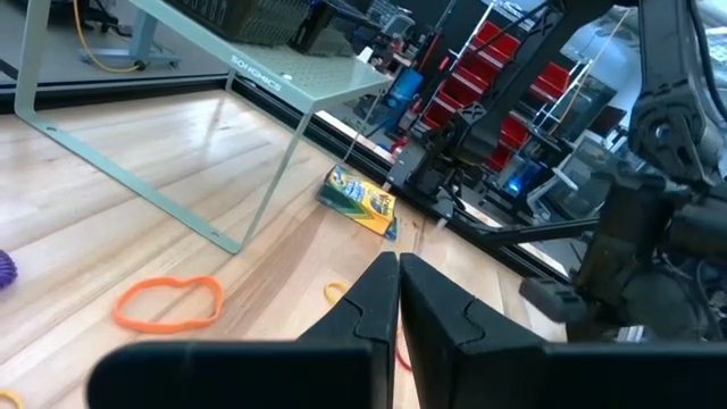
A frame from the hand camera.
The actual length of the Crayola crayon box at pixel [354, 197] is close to 105 mm.
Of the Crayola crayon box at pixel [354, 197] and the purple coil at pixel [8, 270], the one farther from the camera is the Crayola crayon box.
